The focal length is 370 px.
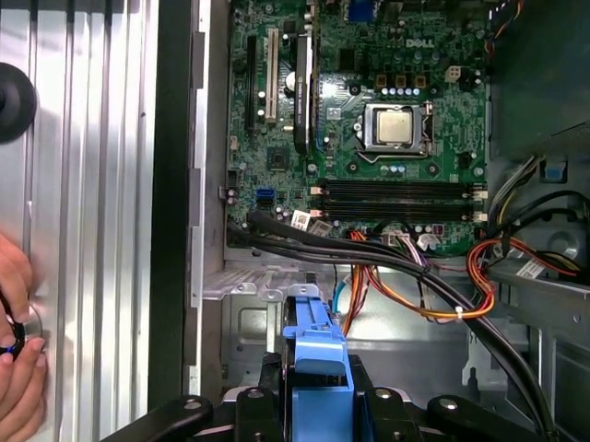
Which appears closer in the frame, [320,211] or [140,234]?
[320,211]

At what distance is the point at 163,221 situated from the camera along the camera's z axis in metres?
0.193

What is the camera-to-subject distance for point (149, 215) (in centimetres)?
37.2

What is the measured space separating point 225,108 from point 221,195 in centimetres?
8.3

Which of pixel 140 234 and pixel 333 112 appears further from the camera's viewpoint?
pixel 140 234

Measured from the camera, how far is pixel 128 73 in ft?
1.226

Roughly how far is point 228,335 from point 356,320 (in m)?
0.127

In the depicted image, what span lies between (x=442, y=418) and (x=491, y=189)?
304mm

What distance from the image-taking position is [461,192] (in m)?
0.336

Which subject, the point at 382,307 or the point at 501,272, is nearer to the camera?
the point at 501,272

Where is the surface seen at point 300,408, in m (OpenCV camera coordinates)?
(0.002, 0.058, 0.116)

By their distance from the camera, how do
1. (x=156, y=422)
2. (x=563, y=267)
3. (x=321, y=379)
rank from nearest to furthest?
(x=156, y=422), (x=321, y=379), (x=563, y=267)

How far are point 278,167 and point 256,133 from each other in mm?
38

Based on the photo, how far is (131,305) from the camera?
1.218 feet

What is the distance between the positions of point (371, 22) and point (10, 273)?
0.419 meters

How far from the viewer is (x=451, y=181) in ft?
1.121

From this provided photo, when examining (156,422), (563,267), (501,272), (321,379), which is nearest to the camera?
(156,422)

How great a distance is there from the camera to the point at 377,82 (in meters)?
0.342

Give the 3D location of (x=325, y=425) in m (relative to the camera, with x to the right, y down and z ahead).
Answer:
(0.010, 0.064, 0.116)

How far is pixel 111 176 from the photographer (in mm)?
374

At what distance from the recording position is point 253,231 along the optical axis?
1.009ft

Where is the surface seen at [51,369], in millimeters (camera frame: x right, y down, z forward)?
(-252, 149, 372)

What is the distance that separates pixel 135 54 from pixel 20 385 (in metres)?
0.343
